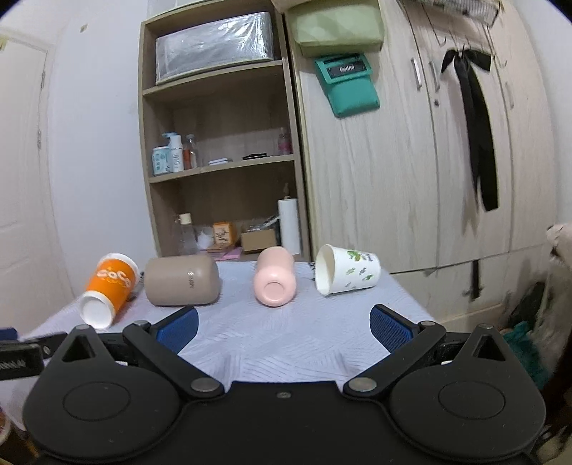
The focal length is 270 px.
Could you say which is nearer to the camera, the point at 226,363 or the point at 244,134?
the point at 226,363

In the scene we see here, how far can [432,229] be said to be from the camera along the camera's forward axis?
712 mm

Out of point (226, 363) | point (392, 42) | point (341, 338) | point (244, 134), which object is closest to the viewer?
point (226, 363)

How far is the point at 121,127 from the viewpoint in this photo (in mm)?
1026

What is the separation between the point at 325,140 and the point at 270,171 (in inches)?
15.33

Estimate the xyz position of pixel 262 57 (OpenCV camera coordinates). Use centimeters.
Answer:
(-6.5, -56.3, 63.9)

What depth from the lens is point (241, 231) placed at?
40.67 inches

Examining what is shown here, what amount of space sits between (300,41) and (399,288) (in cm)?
60.2

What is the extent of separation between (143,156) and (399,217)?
809mm

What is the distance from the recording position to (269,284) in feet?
1.148

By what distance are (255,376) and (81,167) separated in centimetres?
144.7

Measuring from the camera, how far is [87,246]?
3.840 ft

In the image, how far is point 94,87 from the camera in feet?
3.093

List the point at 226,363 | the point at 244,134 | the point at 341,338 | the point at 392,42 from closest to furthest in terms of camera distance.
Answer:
the point at 226,363
the point at 341,338
the point at 392,42
the point at 244,134

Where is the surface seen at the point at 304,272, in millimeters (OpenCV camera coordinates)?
(35, 44, 473)

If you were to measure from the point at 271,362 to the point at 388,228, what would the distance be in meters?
0.586

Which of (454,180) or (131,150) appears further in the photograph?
(131,150)

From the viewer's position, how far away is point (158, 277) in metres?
0.355

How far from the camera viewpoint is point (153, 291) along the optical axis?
1.169 ft

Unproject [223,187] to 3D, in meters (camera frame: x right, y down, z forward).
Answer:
(-0.245, -0.237, 1.029)

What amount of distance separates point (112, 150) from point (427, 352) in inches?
56.20

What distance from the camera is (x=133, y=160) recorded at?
3.514 feet

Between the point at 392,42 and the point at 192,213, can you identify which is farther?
the point at 192,213
